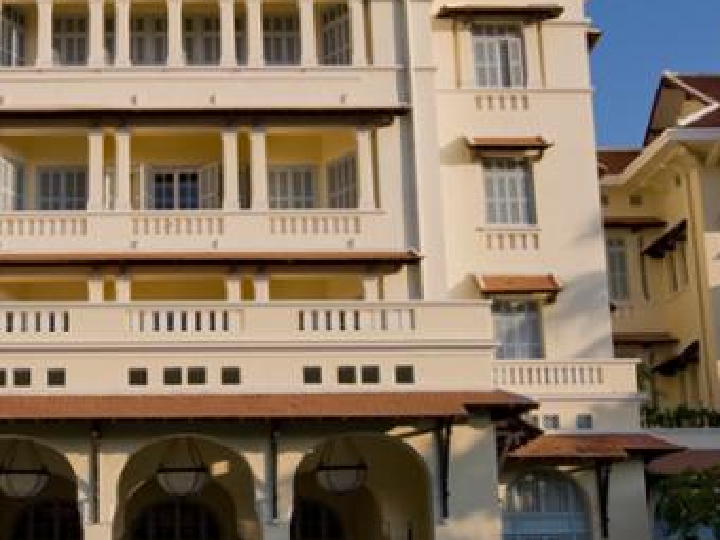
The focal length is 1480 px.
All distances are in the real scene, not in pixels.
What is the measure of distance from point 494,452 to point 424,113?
313 inches

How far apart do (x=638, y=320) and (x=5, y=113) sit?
580 inches

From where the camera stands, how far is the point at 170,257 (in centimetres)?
2634

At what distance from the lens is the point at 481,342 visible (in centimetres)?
2270

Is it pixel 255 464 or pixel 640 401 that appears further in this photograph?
pixel 640 401

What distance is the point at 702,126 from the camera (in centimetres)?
3163

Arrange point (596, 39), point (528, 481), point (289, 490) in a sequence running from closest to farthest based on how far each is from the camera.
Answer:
point (289, 490)
point (528, 481)
point (596, 39)

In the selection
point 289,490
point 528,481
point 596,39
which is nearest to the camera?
point 289,490

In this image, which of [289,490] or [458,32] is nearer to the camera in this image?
[289,490]

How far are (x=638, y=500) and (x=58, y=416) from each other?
1051 cm

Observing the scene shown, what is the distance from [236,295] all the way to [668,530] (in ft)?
28.3

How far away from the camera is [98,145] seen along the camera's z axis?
27319 mm

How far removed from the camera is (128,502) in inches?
978

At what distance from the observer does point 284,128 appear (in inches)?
1097

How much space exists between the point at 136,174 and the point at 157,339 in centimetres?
746

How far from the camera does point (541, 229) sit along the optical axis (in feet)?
94.3

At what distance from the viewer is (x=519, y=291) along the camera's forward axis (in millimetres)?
27846

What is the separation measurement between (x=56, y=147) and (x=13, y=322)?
6.68 meters

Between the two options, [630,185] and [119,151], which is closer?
[119,151]

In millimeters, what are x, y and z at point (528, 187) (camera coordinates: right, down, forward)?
(3195, -1594, 28981)

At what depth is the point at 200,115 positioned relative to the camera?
1080 inches

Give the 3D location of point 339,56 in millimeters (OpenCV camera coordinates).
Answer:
(-404, -4169, 28868)

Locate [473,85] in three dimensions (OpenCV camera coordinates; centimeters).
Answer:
(219, -362, 2939)
